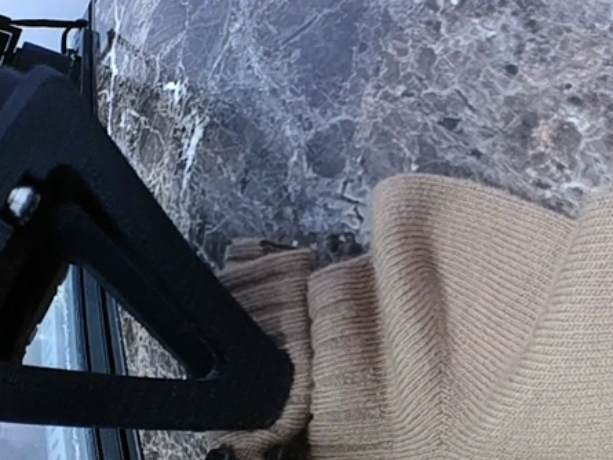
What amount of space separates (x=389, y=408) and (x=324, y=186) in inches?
2.25

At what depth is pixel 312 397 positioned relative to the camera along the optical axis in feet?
0.32

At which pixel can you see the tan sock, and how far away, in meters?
(485, 353), 0.074 meters

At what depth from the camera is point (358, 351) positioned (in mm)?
93

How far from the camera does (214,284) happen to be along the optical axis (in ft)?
0.30

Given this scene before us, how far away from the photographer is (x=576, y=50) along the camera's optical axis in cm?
7.5

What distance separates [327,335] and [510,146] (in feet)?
0.17

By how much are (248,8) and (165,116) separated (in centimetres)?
6.7

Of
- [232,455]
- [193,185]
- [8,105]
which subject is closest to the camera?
[8,105]

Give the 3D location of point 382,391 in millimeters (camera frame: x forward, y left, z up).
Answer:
(88, -15, -31)

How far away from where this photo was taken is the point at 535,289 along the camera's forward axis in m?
0.07

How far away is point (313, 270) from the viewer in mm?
115

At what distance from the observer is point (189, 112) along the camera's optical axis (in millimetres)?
191

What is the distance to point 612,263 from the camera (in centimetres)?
6.0

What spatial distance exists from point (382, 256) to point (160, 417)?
0.05 meters

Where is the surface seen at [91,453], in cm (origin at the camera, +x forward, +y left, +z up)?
(19.6, 10.2, -11.1)

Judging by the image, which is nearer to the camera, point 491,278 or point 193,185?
point 491,278

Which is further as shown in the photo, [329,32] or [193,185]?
[193,185]
